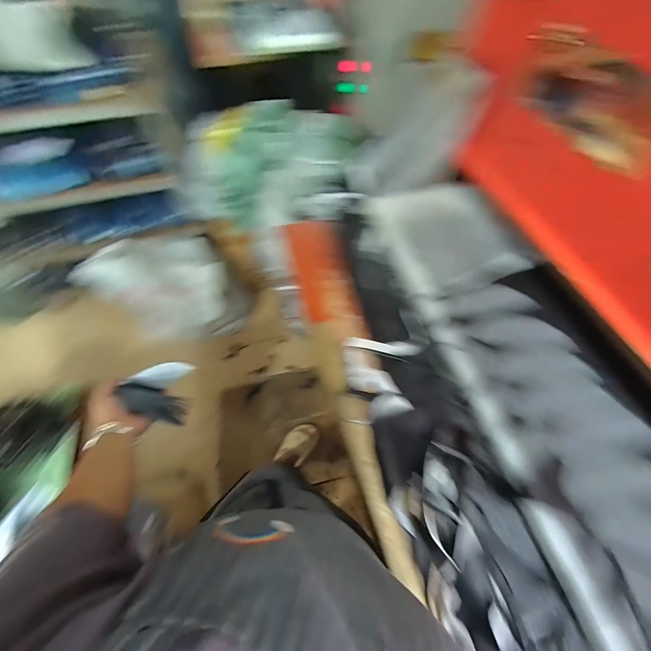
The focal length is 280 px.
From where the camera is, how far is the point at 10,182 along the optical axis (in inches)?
41.43

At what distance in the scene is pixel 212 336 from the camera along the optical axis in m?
1.56

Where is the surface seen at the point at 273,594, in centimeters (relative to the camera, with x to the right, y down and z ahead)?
(-3.4, 17.6, 18.0)

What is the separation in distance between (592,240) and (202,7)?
1.84 m

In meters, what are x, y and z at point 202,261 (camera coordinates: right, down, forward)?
(-0.631, -0.326, 1.410)

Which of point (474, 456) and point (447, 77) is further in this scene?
point (447, 77)

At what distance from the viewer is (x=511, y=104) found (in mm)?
543

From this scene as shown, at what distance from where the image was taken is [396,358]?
538 millimetres

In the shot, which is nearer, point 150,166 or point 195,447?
point 150,166

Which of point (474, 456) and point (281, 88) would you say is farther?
point (281, 88)

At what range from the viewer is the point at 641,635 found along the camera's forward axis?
1.096 feet

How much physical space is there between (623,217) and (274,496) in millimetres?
710

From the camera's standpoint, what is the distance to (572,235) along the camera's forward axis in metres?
0.50

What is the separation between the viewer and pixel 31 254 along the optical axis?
54.72 inches

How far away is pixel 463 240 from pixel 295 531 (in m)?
0.62

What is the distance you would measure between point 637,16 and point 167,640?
863 mm

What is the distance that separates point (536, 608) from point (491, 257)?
575 millimetres

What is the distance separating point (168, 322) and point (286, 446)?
0.90 metres

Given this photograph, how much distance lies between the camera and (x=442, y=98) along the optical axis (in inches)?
23.94

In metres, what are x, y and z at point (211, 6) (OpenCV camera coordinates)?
(-0.526, -1.466, 1.269)

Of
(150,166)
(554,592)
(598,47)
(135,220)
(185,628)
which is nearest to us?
(185,628)

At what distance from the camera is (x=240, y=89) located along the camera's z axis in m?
1.57

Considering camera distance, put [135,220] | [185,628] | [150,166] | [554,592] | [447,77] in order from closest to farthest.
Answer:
[185,628], [554,592], [447,77], [150,166], [135,220]
